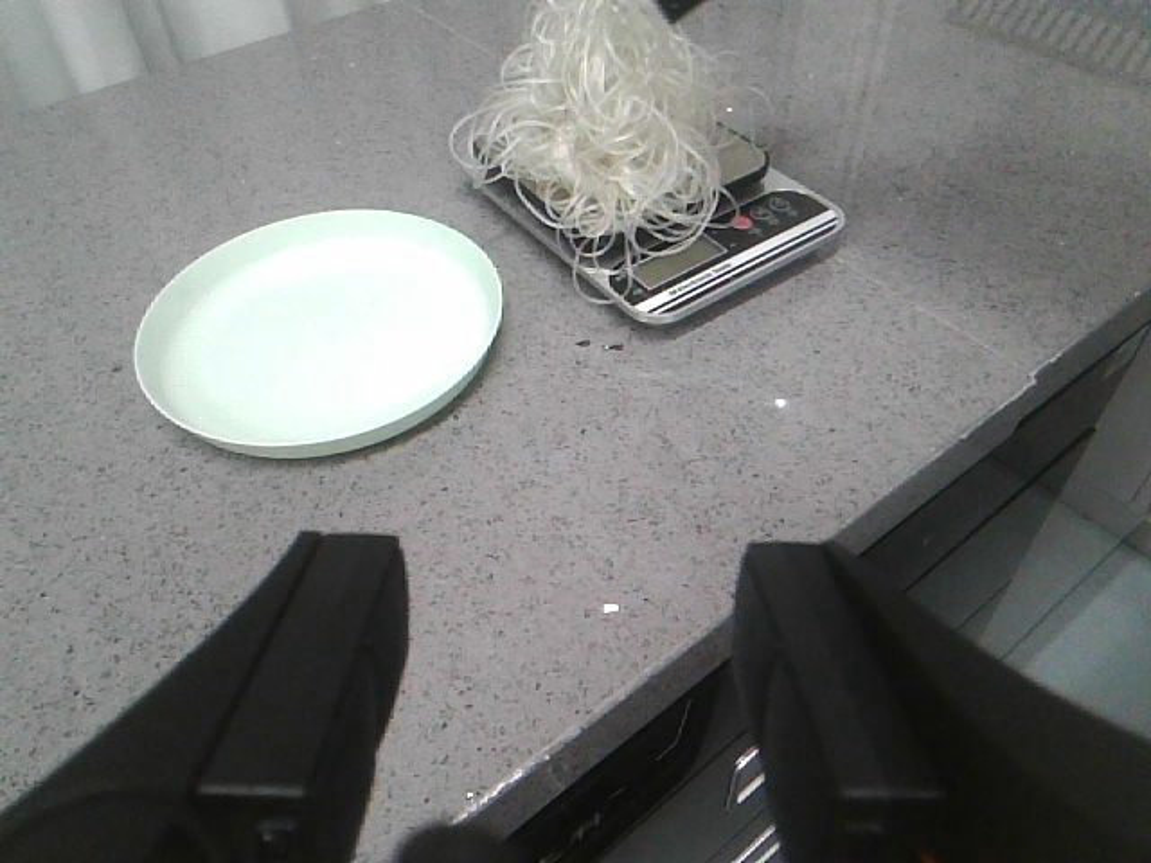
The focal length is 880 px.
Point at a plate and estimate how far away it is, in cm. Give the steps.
Position in the image: (321, 331)
Endpoints: (139, 379), (500, 289)
Apparent span = √((500 − 139)² + (379 − 289)²) = 372 px
Actual span ≈ 17.8 cm
Depth = focal length × actual span / apparent span = 880 × 17.8 / 372 = 42.1 cm
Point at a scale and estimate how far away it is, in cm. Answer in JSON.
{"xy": [774, 223], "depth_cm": 49.2}
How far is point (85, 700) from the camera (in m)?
0.330
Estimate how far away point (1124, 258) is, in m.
0.491
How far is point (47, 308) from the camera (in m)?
0.498
